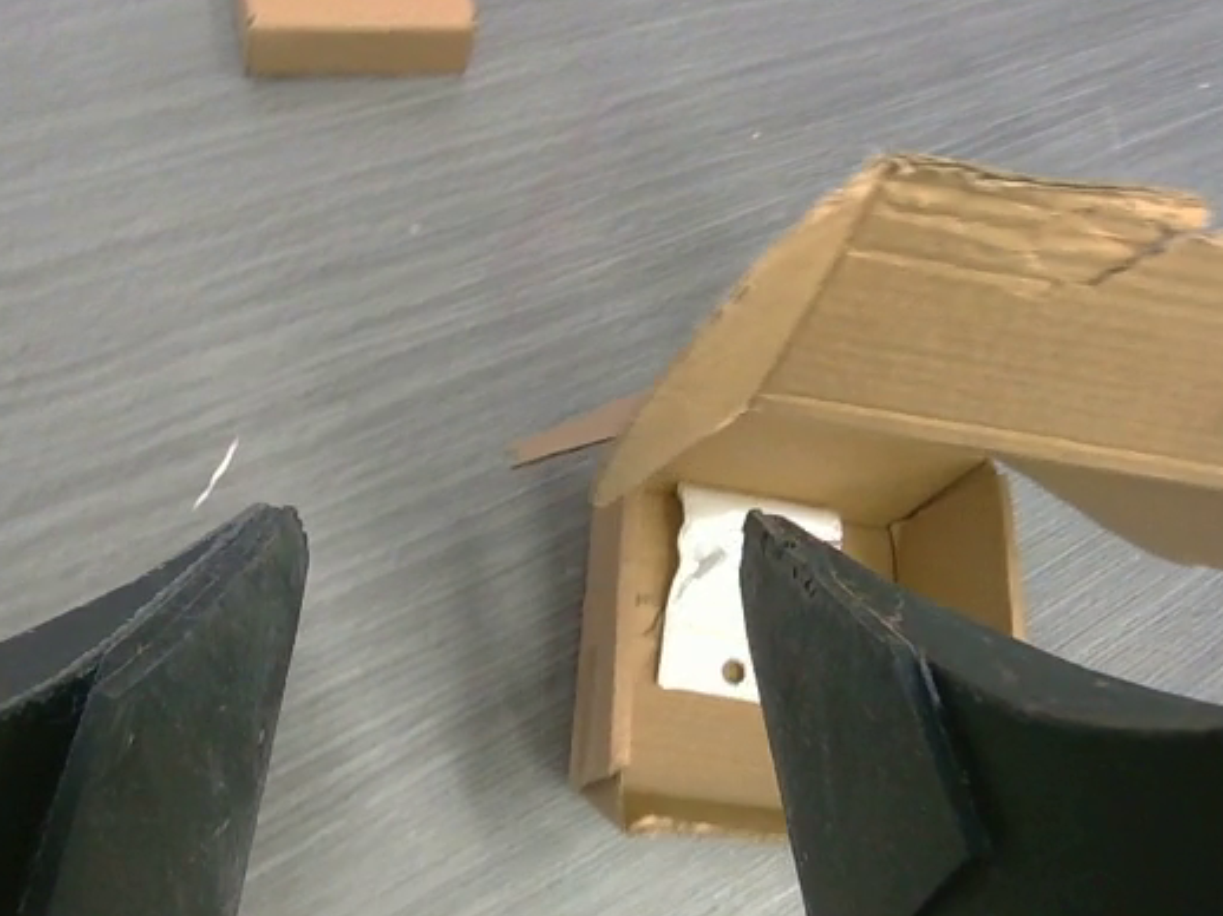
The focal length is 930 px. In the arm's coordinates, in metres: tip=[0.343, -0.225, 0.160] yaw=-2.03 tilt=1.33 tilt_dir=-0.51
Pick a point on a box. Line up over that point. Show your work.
Box: pixel (957, 317)
Spot straight below the gripper: (434, 689)
Offset right in the image ≈ 0.059 m
Offset up in the image ≈ 0.025 m
Image right, in the arm's axes = (cos(yaw), sin(yaw)) = (cos(-2.03), sin(-2.03)) = (-0.443, -0.896)
Image up, in the arm's axes = (-sin(yaw), cos(yaw)) = (0.896, -0.443)
Move = offset right × image right + offset up × image up = 0.059 × (-0.443, -0.896) + 0.025 × (0.896, -0.443) = (-0.004, -0.064) m
Goal = tip + move = (0.343, -0.225) + (-0.004, -0.064) = (0.339, -0.289) m
Distance to move = √((-0.004)² + (-0.064)²) = 0.064 m
Lined up before moving (within 0.02 m)? 0.064 ≥ 0.02, so no
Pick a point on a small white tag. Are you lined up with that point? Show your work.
Small white tag: pixel (707, 655)
Spot straight below the gripper: (434, 689)
Offset right in the image ≈ 0.085 m
Offset up in the image ≈ 0.012 m
Image right, in the arm's axes = (cos(yaw), sin(yaw)) = (cos(-2.03), sin(-2.03)) = (-0.443, -0.896)
Image up, in the arm's axes = (-sin(yaw), cos(yaw)) = (0.896, -0.443)
Move = offset right × image right + offset up × image up = 0.085 × (-0.443, -0.896) + 0.012 × (0.896, -0.443) = (-0.027, -0.081) m
Goal = tip + move = (0.343, -0.225) + (-0.027, -0.081) = (0.316, -0.306) m
Distance to move = √((-0.027)² + (-0.081)²) = 0.085 m
Lined up (within 0.02 m)? 0.085 ≥ 0.02, so no
